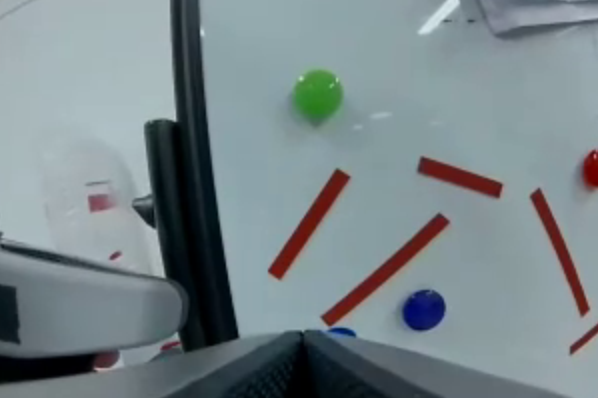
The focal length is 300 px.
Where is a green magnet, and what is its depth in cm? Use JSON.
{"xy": [321, 91], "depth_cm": 17.4}
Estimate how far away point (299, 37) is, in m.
0.183
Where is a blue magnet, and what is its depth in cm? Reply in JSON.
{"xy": [427, 309], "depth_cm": 18.3}
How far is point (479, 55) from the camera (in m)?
0.182
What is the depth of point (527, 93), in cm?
18.2
